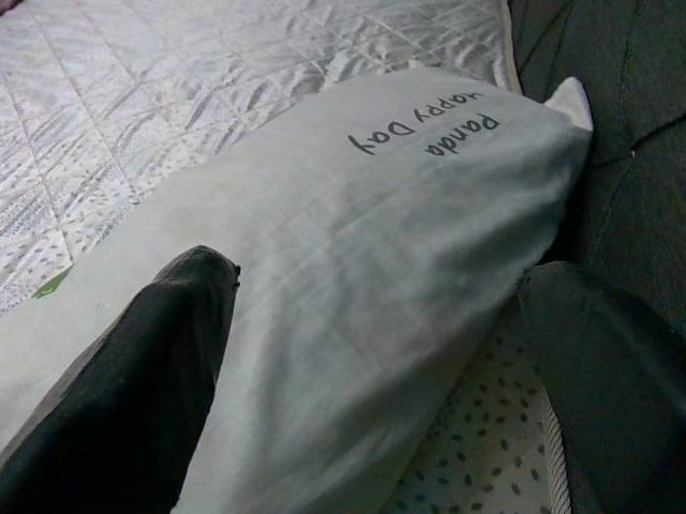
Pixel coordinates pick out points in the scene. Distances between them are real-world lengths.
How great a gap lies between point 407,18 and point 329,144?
2.008ft

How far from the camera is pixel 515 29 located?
730 mm

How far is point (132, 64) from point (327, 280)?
2.389 ft

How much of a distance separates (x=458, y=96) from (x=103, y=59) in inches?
27.96

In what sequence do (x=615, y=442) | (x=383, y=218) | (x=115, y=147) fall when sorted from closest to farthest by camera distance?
(x=615, y=442)
(x=383, y=218)
(x=115, y=147)

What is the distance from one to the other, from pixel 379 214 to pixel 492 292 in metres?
0.10

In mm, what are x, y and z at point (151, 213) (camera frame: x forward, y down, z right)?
(338, -31, -146)

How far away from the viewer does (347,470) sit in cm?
22.6

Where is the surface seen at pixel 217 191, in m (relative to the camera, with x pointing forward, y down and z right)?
(0.333, -0.048, -0.094)

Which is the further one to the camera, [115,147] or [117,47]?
[117,47]

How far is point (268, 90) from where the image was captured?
0.71 m

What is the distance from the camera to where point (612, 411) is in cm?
7.0

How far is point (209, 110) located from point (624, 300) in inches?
27.39

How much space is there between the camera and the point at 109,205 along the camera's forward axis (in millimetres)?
557

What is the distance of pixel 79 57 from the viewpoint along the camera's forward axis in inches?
32.06

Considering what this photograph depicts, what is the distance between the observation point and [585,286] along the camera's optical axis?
0.08 meters

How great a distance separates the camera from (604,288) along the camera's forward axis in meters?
0.08

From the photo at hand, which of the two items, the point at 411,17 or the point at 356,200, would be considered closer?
the point at 356,200

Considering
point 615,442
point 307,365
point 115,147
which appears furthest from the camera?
point 115,147

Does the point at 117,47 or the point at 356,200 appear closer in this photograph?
the point at 356,200

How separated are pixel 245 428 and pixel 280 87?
2.001ft

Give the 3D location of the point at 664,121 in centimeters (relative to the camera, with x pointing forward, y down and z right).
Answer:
(26.9, -8.2, 20.1)

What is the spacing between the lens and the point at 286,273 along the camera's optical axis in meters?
0.27
